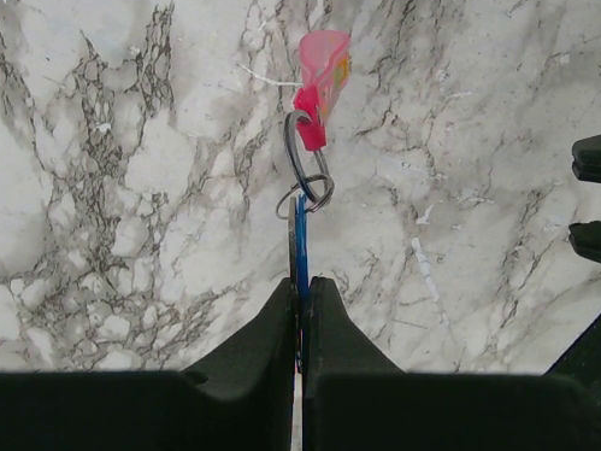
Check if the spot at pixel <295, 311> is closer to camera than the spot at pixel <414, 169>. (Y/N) Y
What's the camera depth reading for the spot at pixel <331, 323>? 102mm
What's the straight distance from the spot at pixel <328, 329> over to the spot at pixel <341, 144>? 225mm
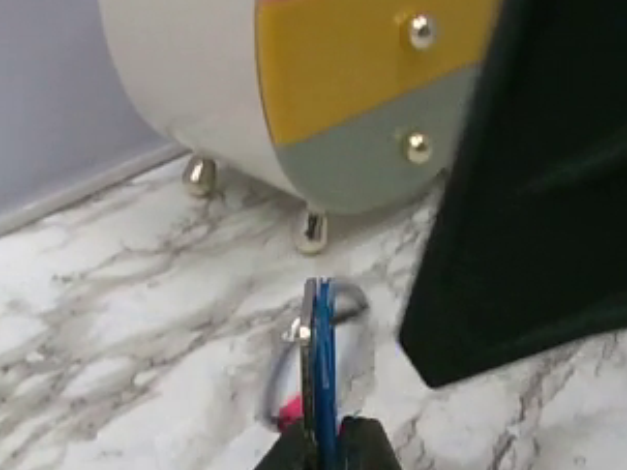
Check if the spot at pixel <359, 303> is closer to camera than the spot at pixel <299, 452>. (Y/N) N
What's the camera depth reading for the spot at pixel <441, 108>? 573mm
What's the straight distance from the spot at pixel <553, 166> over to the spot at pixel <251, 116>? 392mm
